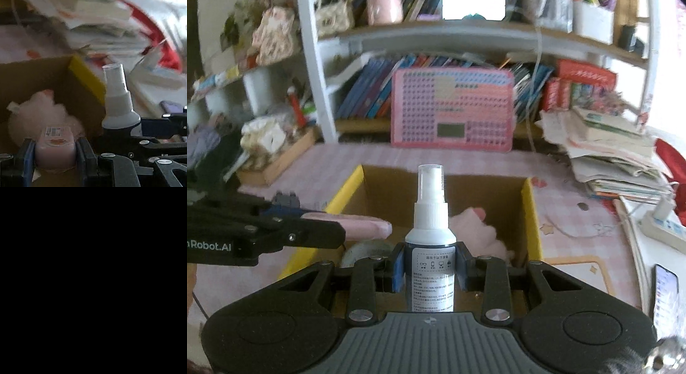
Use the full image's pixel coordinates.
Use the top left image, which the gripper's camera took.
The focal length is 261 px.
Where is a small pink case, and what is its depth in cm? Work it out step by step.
Pixel: (56, 147)
Edges: (35, 148), (76, 148)
Apparent span = 76 - 35 = 41 px
Real span ≈ 1.9 cm
Distance = focal length × real span / apparent span = 261 × 1.9 / 41 = 12.1 cm
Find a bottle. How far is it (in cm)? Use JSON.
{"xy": [118, 106], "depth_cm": 19.9}
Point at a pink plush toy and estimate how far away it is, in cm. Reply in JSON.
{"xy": [38, 116], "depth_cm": 32.4}
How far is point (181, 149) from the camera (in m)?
0.14
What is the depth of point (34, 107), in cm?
32.6
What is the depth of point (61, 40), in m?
0.69
